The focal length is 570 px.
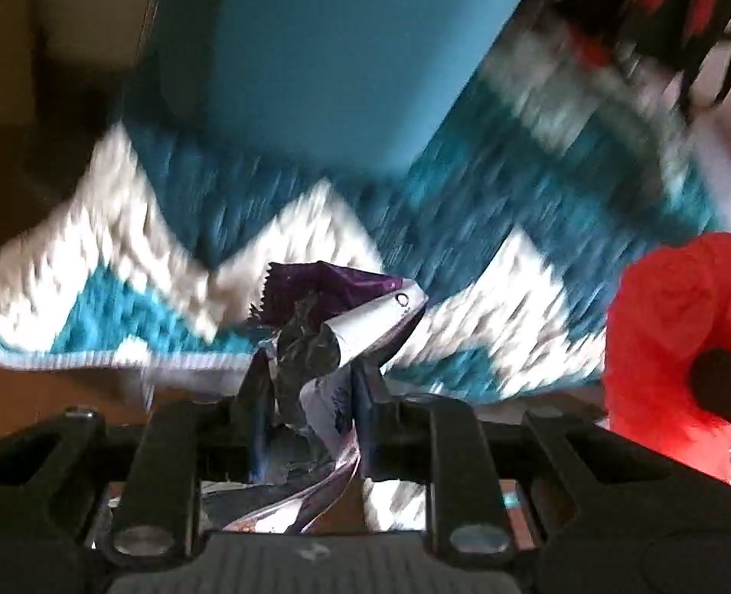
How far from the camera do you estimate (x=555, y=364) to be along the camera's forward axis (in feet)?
1.565

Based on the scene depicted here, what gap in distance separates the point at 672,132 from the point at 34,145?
3.052 ft

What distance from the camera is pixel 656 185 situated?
1.682 ft

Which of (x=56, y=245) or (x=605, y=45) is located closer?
(x=56, y=245)

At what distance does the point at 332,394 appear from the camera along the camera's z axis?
12.4 cm

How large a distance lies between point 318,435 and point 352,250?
25.3 cm

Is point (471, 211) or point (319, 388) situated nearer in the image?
point (319, 388)

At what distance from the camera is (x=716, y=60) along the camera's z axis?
0.618 meters

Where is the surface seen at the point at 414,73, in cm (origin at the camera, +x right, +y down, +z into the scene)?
(3.0, -12.6, 30.8)

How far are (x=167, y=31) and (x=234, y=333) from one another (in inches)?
9.53

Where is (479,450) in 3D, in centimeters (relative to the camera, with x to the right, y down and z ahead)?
(1.8, 2.4, 8.5)

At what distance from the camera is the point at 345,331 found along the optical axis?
0.403ft

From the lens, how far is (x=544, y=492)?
0.081 meters

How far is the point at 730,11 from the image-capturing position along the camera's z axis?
1.845 feet

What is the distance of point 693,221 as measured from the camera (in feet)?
1.657

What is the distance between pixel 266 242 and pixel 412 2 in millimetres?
171

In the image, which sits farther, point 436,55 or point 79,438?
point 436,55

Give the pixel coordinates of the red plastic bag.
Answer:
[702,338]
